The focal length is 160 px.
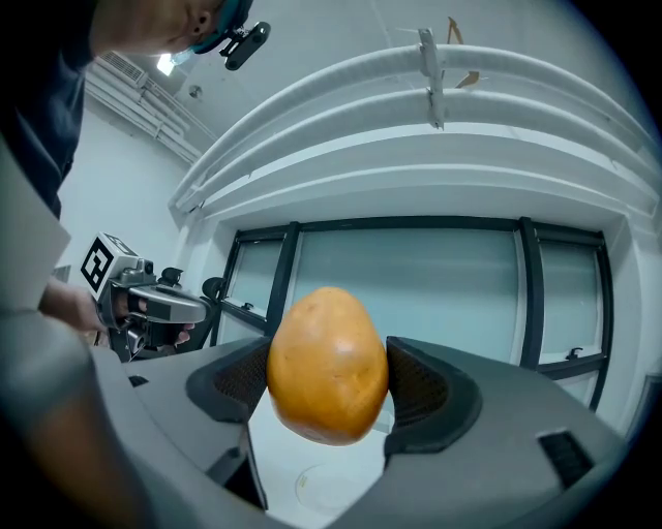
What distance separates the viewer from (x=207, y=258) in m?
1.460

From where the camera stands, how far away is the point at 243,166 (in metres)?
0.975

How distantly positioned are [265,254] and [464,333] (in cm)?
173.9

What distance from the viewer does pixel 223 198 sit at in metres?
1.491

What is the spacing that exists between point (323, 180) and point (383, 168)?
1.314 feet

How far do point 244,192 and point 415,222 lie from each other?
4.921 feet

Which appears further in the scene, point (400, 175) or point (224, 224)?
point (224, 224)

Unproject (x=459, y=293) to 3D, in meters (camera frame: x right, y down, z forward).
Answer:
(0.751, 0.190, 0.749)

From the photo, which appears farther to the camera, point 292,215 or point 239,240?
point 239,240

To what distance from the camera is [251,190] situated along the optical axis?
4.234 ft

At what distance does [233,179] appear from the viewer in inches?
43.46

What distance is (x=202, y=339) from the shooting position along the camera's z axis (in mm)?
724

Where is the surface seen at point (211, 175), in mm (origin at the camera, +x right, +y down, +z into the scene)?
(-1924, -1397, 1974)

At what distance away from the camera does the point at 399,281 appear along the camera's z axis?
0.928 m

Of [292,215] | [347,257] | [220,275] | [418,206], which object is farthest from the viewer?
[220,275]

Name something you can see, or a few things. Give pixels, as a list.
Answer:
- potato (328, 365)
- pale round plate (319, 483)

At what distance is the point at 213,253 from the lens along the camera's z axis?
1.524 m

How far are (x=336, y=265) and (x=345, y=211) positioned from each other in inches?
15.54
